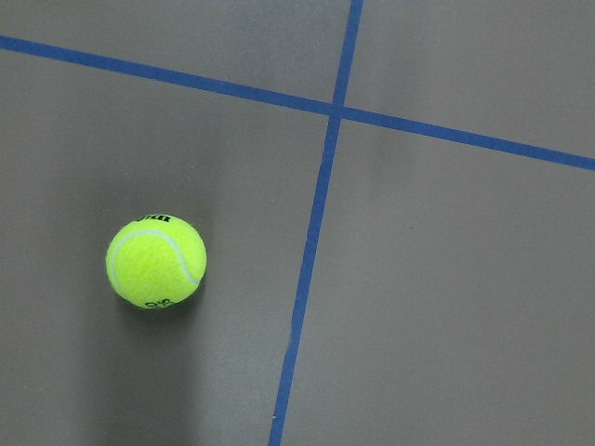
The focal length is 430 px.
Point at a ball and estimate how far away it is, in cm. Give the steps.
Pixel: (155, 259)
Opposite edges: (109, 279), (202, 243)
Span in the image = √((202 − 109)² + (279 − 243)²) = 100 px
Real span ≈ 6.7 cm
Depth = focal length × real span / span in the image = 430 × 6.7 / 100 = 28.8 cm
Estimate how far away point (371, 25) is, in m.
0.359
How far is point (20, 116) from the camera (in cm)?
33.8
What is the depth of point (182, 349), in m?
0.355
